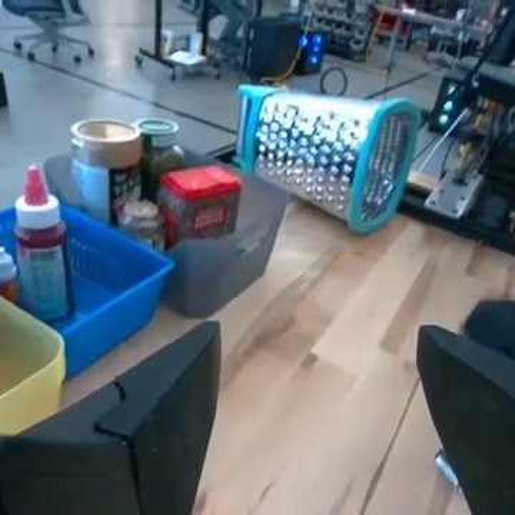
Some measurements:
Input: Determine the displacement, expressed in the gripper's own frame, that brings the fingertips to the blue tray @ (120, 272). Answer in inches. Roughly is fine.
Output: 6 inches left, 3 inches down, 10 inches forward
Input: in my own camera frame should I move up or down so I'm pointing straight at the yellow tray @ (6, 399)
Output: down
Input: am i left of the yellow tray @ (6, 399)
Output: no
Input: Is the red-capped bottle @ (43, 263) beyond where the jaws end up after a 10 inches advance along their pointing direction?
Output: no
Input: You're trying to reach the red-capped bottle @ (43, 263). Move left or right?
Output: left
